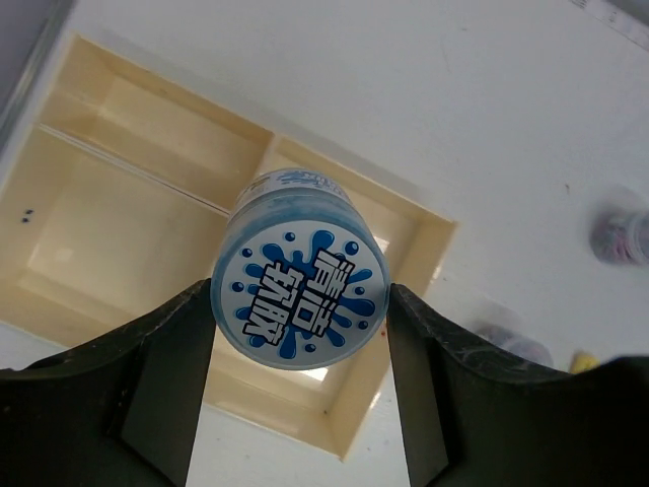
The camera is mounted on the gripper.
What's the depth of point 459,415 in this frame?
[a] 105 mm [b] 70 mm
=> b
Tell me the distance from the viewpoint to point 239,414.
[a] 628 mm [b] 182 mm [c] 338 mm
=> c
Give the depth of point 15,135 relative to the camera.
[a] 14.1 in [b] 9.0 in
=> a
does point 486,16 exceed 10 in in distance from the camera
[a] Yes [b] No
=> a
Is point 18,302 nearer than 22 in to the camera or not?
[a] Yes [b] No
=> a
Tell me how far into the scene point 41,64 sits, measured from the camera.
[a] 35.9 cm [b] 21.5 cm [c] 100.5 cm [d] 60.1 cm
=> a
